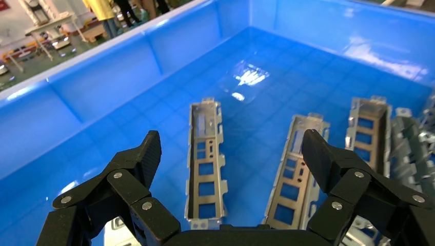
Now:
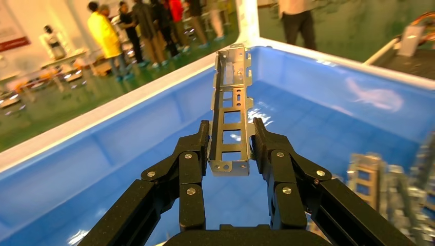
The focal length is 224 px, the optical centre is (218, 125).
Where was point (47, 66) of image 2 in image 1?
[32, 33]
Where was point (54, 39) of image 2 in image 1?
[34, 2]
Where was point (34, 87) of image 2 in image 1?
[21, 56]
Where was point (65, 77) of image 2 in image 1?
[52, 45]
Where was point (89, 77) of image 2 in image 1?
[78, 43]
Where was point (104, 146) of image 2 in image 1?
[68, 100]
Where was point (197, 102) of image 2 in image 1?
[176, 51]
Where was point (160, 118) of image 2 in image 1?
[133, 68]
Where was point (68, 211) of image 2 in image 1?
[33, 173]
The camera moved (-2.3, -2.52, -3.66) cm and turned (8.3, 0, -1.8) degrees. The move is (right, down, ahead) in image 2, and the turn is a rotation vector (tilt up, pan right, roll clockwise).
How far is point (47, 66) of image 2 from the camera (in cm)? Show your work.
Same point in image 1: (32, 33)
Lens distortion: small
Without the rotation = (32, 33) rotated by (-8.3, 0, 1.8) degrees = (43, 64)
Disparity in x = 43 - 47 = -4 px, too small to triangulate
Depth ≈ 304.8 cm
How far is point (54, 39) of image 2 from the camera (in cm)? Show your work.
Same point in image 1: (34, 2)
Lens distortion: small
Without the rotation = (34, 2) rotated by (-8.3, 0, 1.8) degrees = (49, 36)
Disparity in x = 49 - 54 = -5 px, too small to triangulate
Depth ≈ 291.5 cm
